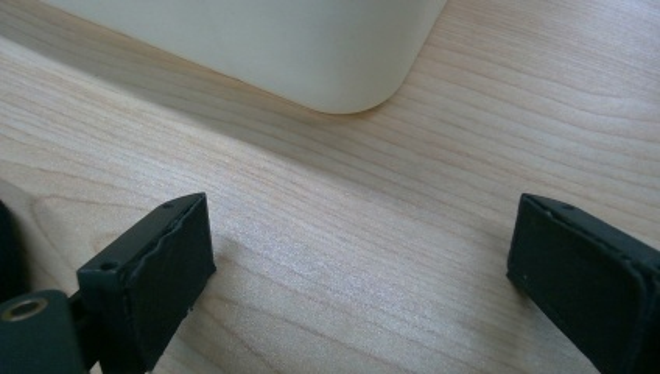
how far away is point x=374, y=348 from the camera in this shot
Measure in mm. No need to be exact. Tell me briefly.
Answer:
Relative to the camera, point x=374, y=348 sits at a depth of 89 mm.
Give the depth of point x=111, y=64 relative to the camera. Measure in mm. No need to be exact. Tell me briefly.
Answer:
The distance between the lens and point x=111, y=64 is 138 mm.
In three-dimensional space, how far apart are point x=374, y=348 and point x=296, y=352, in mm? No need to be exact. Tell me briefly.
Answer:
The distance from point x=374, y=348 to point x=296, y=352 is 20 mm.
